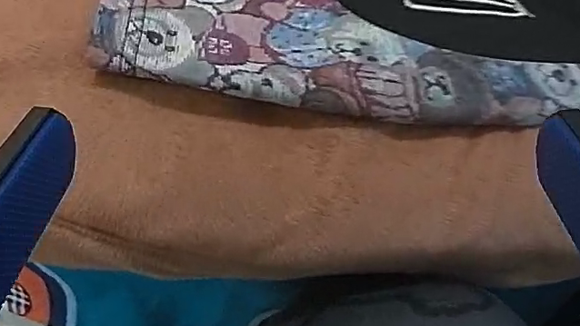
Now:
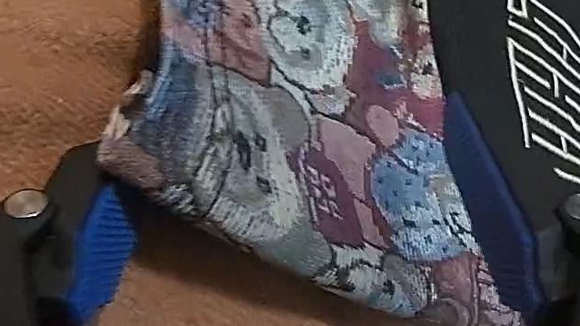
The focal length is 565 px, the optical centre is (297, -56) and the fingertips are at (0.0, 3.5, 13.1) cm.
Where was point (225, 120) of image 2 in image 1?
[136, 26]
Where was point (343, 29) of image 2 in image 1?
out of view
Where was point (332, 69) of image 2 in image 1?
out of view
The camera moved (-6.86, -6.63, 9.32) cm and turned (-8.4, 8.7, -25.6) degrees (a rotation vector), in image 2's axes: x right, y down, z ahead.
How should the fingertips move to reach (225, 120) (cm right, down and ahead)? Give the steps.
Match in image 1: (136, 26)
Lens distortion: small
Without the rotation = (136, 26) rotated by (8.4, -8.7, 25.6) degrees = (39, -154)
Shift in y = -154 - 120 = -274 px
Pixels from centre = -154 - (-56) = -98 px
Depth = (focal length * move down - pixels from centre * move ahead) / shift = (565 * (-6.63) - (-98) * 9.32) / (-274) = (-3745.95 - (-913.36)) / (-274) = -2832.59 / (-274) = 10.3 cm
Right of the camera ≈ -1.4 cm
Down from the camera ≈ 3.4 cm
From the fingertips = (right, down, depth) - fingertips = (-1.4, 3.4, 10.3) - (0.0, 3.5, 13.1) = (-1.4, -0.1, -2.8) cm
Between the fingers? maybe
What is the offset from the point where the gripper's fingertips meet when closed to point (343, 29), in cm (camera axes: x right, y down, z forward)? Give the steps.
Match in image 1: out of view, so can't triangulate
Estimated depth ≈ 14.6 cm
Right of the camera = (x - centre x) * depth / focal length = (343 - 297) * 14.6 / 565 = 1.2 cm
Down from the camera = (y - centre y) * depth / focal length = (29 - (-56)) * 14.6 / 565 = 2.2 cm
From the fingertips = (right, down, depth) - fingertips = (1.2, 2.2, 14.6) - (0.0, 3.5, 13.1) = (1.2, -1.3, 1.5) cm
Between the fingers? no
